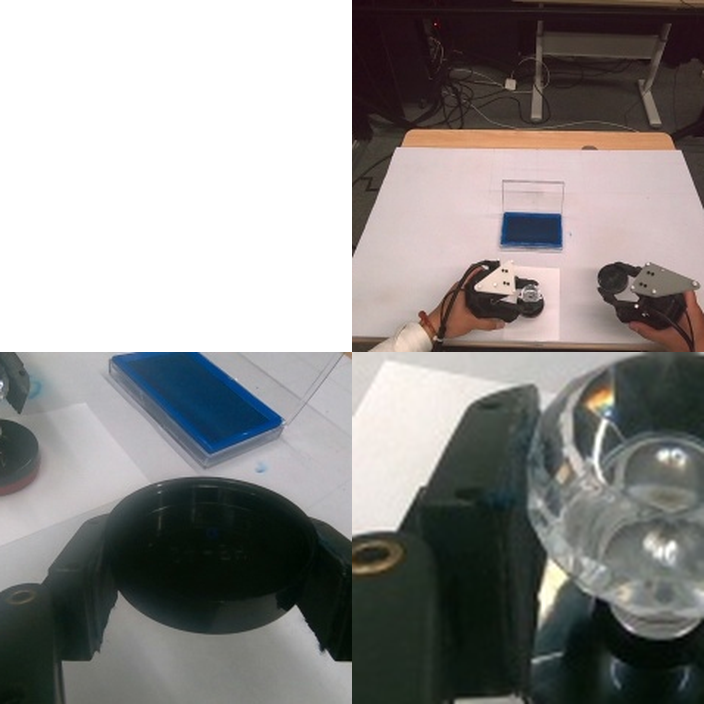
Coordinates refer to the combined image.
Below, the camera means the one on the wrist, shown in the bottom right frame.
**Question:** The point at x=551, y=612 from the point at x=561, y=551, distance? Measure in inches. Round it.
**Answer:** Just about 1 inch.

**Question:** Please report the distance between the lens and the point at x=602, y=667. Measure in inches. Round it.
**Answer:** 4 inches from the camera.

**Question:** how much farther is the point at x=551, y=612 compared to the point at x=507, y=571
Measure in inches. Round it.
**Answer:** Approximately 1 inch.

